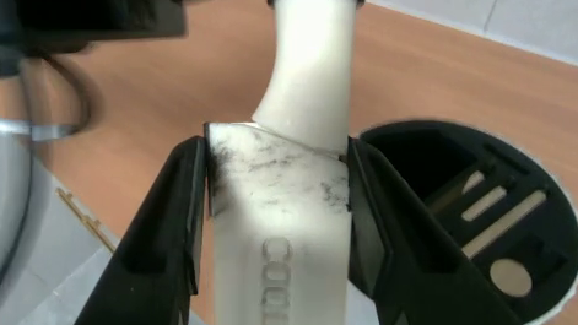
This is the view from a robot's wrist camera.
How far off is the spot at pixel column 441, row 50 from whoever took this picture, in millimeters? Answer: Roughly 680 millimeters.
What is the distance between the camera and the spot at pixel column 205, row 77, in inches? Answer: About 26.9 inches.
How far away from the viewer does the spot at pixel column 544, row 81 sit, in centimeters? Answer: Depth: 62.3 centimeters.
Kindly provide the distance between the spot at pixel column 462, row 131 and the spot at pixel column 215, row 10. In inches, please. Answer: Straight line: 26.3 inches.
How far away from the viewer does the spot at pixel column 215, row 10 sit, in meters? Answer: 0.825 meters from the camera.
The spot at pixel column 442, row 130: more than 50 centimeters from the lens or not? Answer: No.
